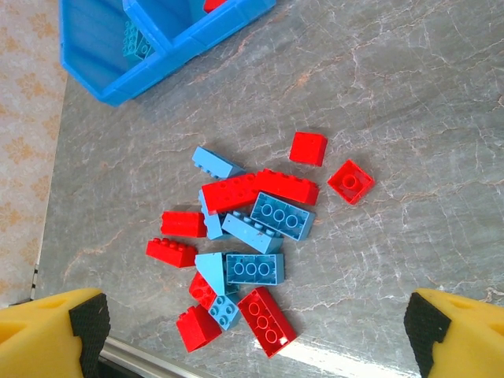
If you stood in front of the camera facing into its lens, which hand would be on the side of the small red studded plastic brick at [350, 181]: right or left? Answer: left
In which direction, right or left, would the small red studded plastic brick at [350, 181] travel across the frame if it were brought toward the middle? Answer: left
